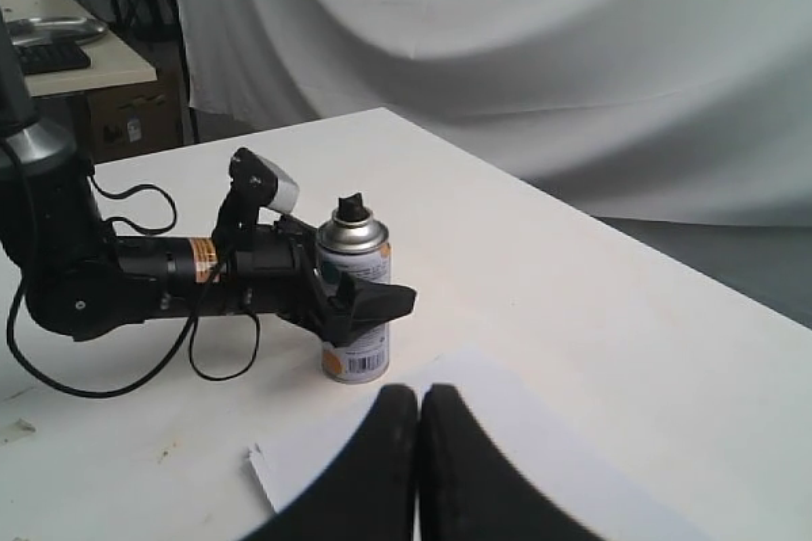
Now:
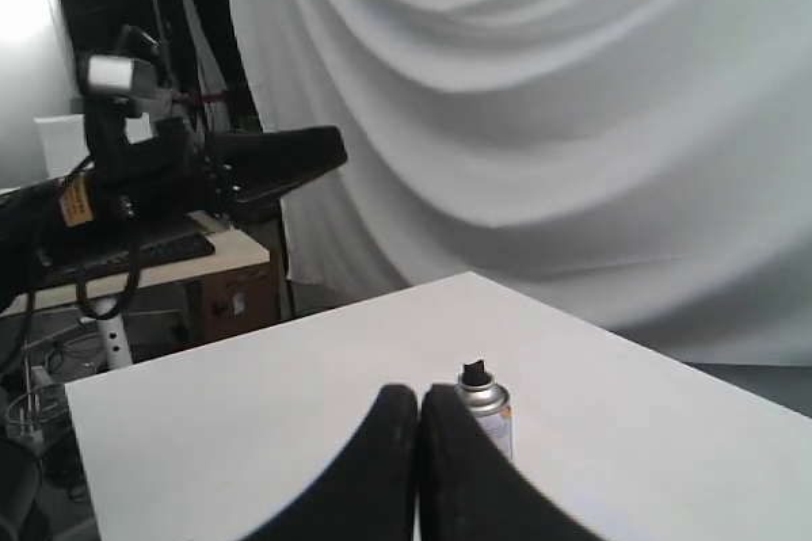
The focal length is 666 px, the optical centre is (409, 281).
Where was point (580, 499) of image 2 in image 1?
[466, 352]
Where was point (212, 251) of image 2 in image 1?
[87, 64]
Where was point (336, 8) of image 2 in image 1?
out of view
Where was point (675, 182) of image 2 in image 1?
[608, 18]
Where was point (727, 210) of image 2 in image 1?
[657, 55]
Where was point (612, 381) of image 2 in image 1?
[514, 233]
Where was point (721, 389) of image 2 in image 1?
[623, 246]
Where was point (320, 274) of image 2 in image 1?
[226, 103]
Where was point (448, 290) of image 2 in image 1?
[354, 126]
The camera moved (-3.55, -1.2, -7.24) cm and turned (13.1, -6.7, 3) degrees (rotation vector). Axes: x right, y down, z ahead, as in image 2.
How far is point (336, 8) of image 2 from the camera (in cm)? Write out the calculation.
Match in image 1: out of view, so can't triangulate
Depth by eye ≈ 167.6 cm
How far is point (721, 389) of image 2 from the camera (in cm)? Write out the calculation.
Match in image 1: (623, 246)
Lens distortion: small
Corrected for the turn = (623, 246) rotated by (-13.1, 6.7, -3) degrees = (718, 388)
Parallax in x = 718 - 721 = -3 px, too small to triangulate
Depth by eye ≈ 80.2 cm
